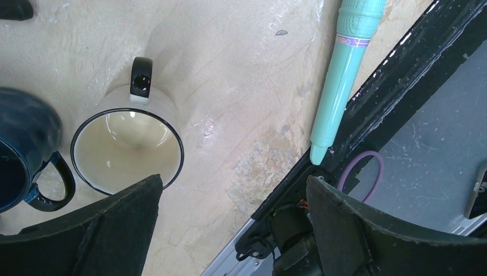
A puck slides from the teal toy microphone horizontally toward the right border of the image. Will it go over the image's central vertical line?
(a) no (b) yes
=> (a)
If we want the teal toy microphone and the blue mug less likely to touch, which way should the blue mug be nudged sideways in the picture, right or left?
(a) right (b) left
=> (b)
If the photo were read like a map with north at the top, which of the teal toy microphone or the blue mug would be further south?
(a) the blue mug (b) the teal toy microphone
=> (a)
